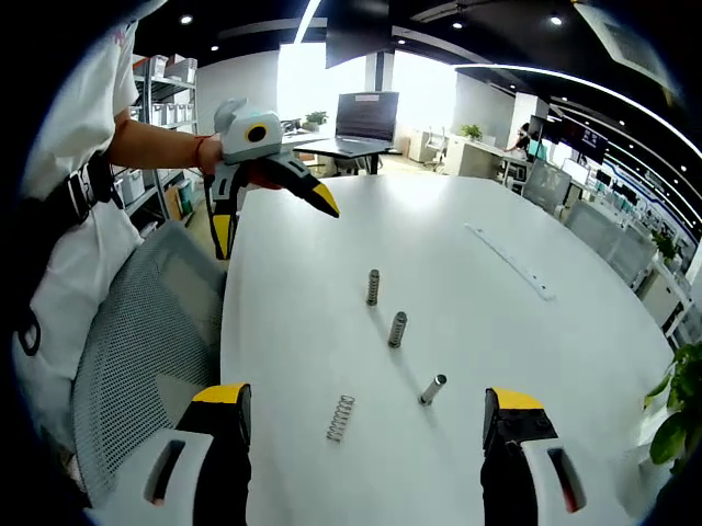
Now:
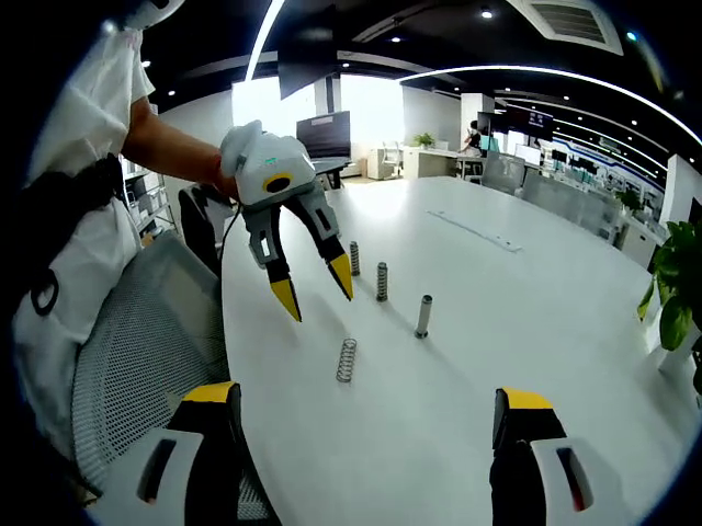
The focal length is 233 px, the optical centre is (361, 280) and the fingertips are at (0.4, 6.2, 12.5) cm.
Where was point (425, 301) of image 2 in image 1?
[437, 382]
